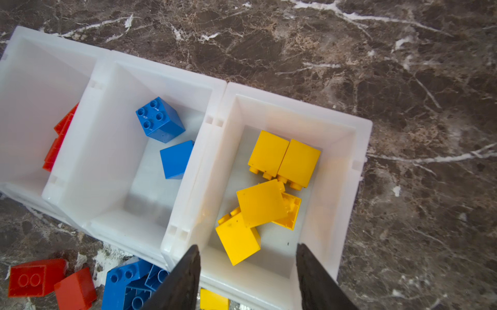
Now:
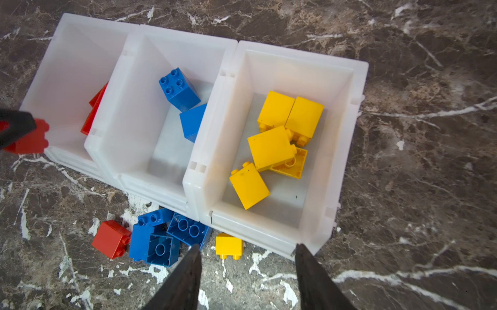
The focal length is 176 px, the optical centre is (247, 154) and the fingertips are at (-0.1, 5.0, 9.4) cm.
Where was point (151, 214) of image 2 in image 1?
[126, 268]
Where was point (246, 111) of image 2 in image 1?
[235, 146]
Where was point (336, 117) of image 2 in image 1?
[335, 168]
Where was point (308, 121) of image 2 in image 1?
[303, 168]
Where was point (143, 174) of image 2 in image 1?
[118, 214]
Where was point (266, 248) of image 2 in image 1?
[255, 307]
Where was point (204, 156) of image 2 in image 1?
[186, 219]
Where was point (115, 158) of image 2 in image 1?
[81, 206]
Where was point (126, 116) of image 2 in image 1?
[95, 158]
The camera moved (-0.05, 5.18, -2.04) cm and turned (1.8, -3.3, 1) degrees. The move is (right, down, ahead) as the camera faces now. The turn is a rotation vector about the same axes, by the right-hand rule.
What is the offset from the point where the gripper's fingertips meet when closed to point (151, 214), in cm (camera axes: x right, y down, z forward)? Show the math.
In image 1: (126, 268)
Lens distortion: small
With the camera's turn undone = (126, 268) rotated by (-1.8, 3.3, -1) degrees = (140, 274)
Disparity in y = 274 − 214 = 60 px
Pixels from centre = 274 − 154 = 120 px
Depth = (focal length × move down − pixels from centre × move ahead) / disparity = (176 × 5.18 − 120 × (-2.04)) / 60 = (911.68 − (-244.8)) / 60 = 1156.48 / 60 = 19.3 cm
Right of the camera ≈ -10.5 cm
Down from the camera ≈ 6.2 cm
From the fingertips = (right, down, depth) − fingertips = (-10.5, 6.2, 19.3) − (-0.1, 5.0, 9.4) = (-10.4, 1.2, 9.9) cm
If I closed now, would that point be between the fingertips? no
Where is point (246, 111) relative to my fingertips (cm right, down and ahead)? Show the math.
In image 1: (235, 146)
Lens distortion: small
With the camera's turn undone = (235, 146) rotated by (-1.8, 3.3, -1) degrees = (245, 152)
Disparity in y = 152 − 111 = 41 px
Pixels from centre = 152 − 154 = -2 px
Depth = (focal length × move down − pixels from centre × move ahead) / disparity = (176 × 5.18 − (-2) × (-2.04)) / 41 = (911.68 − 4.08) / 41 = 907.6 / 41 = 22.1 cm
Right of the camera ≈ -0.1 cm
Down from the camera ≈ -5.1 cm
From the fingertips = (right, down, depth) − fingertips = (-0.1, -5.1, 22.1) − (-0.1, 5.0, 9.4) = (0.0, -10.1, 12.7) cm
If I closed now, would that point be between the fingertips? no
